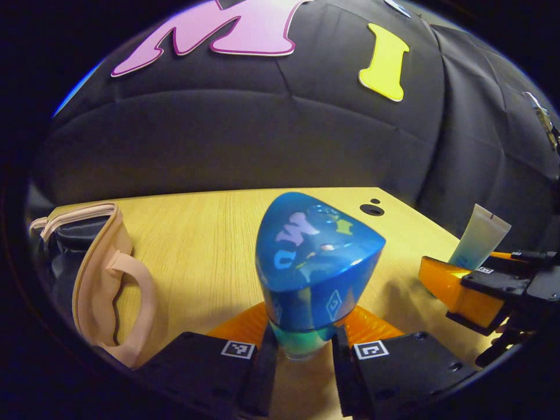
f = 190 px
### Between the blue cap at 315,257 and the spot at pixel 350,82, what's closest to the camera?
blue cap at 315,257

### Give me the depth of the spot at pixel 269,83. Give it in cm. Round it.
26

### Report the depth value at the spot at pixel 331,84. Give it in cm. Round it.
28

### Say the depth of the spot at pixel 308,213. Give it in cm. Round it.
7

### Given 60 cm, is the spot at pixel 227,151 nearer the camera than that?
yes

